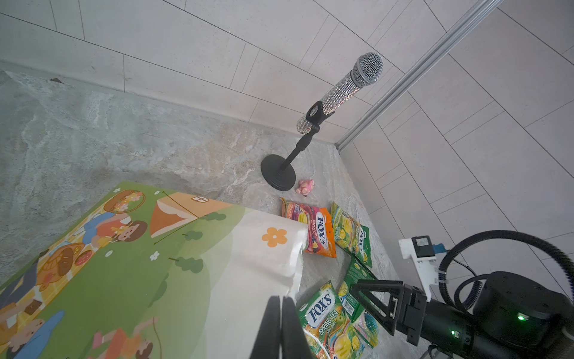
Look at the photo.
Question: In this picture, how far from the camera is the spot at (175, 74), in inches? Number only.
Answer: 19.1

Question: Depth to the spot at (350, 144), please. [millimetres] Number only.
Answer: 895

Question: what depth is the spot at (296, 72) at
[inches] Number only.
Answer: 22.7

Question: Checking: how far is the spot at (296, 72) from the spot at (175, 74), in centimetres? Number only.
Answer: 32.2

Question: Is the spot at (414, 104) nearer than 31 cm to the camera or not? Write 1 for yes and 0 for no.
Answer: 0

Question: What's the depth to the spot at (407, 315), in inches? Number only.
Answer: 11.2

